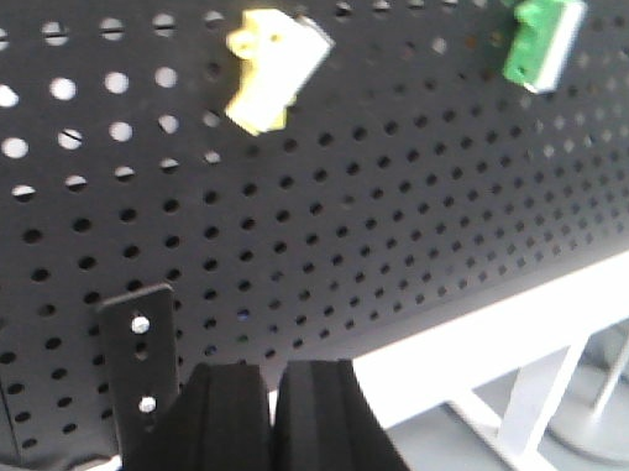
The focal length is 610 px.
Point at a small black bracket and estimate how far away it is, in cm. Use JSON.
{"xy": [136, 322], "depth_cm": 23.6}
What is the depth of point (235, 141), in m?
0.219
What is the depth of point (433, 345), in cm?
35.6
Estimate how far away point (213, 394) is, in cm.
9.5
